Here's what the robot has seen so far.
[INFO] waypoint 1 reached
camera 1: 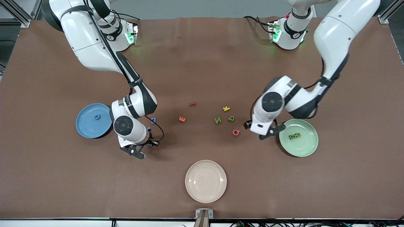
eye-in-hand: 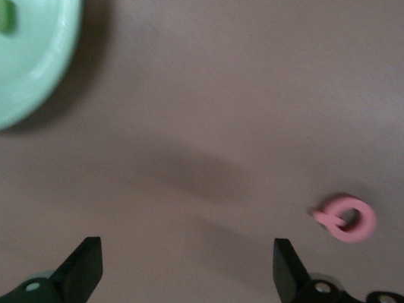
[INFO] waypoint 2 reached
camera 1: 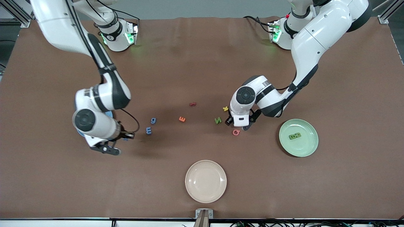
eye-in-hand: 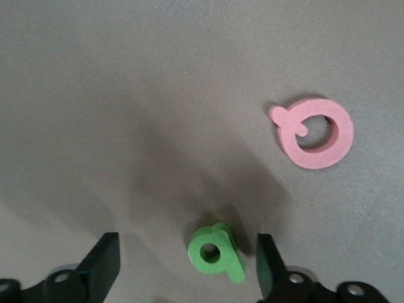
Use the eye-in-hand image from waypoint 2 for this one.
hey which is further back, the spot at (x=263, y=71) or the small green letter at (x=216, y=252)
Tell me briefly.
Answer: The small green letter at (x=216, y=252) is more distant.
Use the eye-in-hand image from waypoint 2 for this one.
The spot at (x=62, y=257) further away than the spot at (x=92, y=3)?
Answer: yes
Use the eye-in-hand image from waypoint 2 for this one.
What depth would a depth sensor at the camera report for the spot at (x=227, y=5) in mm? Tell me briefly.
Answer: Looks like 129 mm.
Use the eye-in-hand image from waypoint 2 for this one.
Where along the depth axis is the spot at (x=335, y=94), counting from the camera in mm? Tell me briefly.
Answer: It's roughly 134 mm from the lens.
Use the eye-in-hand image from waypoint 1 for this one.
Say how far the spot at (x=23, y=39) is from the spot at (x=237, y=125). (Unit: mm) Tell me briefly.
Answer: Looks like 169 mm.
